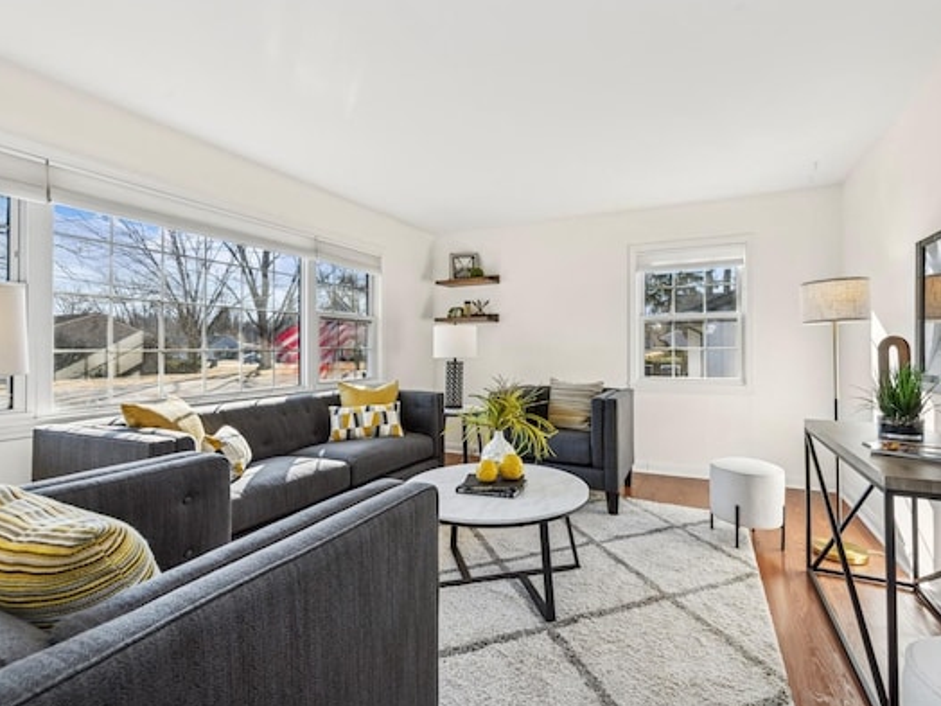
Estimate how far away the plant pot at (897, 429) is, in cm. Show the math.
Edges: (877, 428), (924, 431)
Actual size ≈ 17.6 cm
Size in pixels = √((924 - 877)² + (431 - 428)²) = 47 px
Focal length ≈ 490 px
Distance = focal length · actual size / size in pixels = 490 · 17.6 / 47 = 183.5 cm
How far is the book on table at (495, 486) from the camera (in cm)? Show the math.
Edges: (461, 483), (523, 489)
Actual size ≈ 29.6 cm
Size in pixels = √((523 - 461)² + (489 - 483)²) = 62 px
Distance = focal length · actual size / size in pixels = 490 · 29.6 / 62 = 233.9 cm
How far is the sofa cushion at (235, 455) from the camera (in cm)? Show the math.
Edges: (217, 429), (245, 471)
Actual size ≈ 26.4 cm
Size in pixels = √((245 - 217)² + (471 - 429)²) = 50 px
Distance = focal length · actual size / size in pixels = 490 · 26.4 / 50 = 258.7 cm
